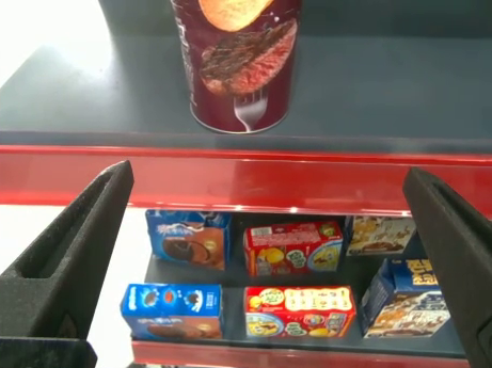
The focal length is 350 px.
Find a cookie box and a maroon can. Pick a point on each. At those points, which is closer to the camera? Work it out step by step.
Cookie box: at (288, 310), depth ≈ 42.3 cm
Maroon can: at (236, 32), depth ≈ 15.3 cm
Depths: 15.3 < 42.3
Closer: maroon can
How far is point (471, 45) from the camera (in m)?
0.255
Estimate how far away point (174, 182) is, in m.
0.198
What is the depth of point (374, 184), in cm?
19.1
